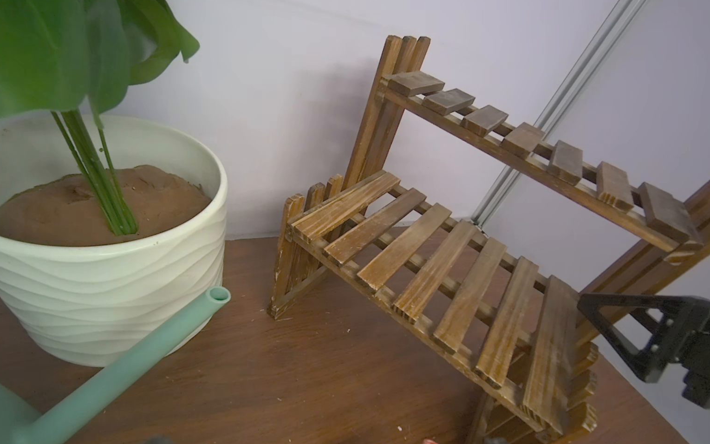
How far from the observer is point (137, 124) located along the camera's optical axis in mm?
327

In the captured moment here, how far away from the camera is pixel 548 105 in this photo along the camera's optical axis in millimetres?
739

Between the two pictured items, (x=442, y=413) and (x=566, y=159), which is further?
(x=442, y=413)

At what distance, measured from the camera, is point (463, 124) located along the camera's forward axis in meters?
0.31

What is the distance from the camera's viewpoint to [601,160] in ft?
2.21

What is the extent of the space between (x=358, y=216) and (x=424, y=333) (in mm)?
149

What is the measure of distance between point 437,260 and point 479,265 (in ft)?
0.17

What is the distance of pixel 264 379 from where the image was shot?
1.141 feet

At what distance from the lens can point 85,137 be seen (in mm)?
226

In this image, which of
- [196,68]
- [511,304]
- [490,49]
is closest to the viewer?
[511,304]

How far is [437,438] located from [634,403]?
0.41m

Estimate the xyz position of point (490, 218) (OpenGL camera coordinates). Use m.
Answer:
(0.332, 0.000, -0.833)

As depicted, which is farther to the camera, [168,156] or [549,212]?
[549,212]

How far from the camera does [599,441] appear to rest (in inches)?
18.13

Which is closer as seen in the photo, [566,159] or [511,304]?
[566,159]

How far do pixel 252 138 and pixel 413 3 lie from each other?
0.27 meters

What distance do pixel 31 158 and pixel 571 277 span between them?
87.4cm

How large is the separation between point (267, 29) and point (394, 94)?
0.583 feet

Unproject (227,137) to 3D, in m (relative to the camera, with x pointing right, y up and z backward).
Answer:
(-0.175, 0.105, -0.424)

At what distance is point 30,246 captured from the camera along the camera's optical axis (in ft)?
0.60

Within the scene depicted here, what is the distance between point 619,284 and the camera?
1.020 ft

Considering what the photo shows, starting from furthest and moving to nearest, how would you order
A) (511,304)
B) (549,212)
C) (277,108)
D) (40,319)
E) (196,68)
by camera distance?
(549,212) > (277,108) > (196,68) > (511,304) > (40,319)

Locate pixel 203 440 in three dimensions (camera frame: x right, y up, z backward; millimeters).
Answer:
(-153, -206, -277)
